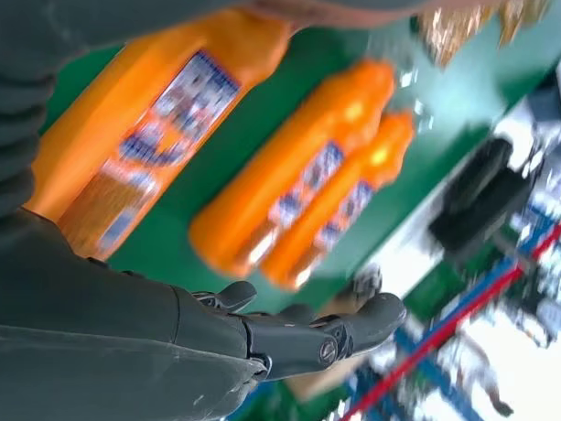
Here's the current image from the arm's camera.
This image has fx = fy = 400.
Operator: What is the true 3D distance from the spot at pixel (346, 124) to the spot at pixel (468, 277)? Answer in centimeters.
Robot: 239.8
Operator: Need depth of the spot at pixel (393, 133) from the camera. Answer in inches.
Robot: 18.9
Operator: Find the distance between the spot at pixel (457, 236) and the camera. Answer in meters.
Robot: 0.949
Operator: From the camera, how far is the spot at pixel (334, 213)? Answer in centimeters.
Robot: 49.3
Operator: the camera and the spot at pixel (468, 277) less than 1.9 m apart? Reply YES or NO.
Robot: NO
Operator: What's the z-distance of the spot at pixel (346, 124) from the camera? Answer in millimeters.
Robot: 390
